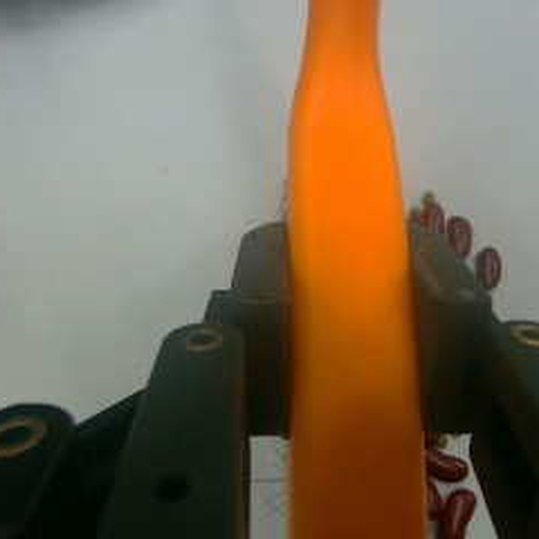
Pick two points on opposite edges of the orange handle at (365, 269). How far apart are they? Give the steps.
Actual span: about 2.0 cm
Opposite edges: (293, 269), (409, 269)
Span in the image = 409 - 293 = 116 px
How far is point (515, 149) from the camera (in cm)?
18.9
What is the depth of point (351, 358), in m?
0.079
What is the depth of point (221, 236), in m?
0.190
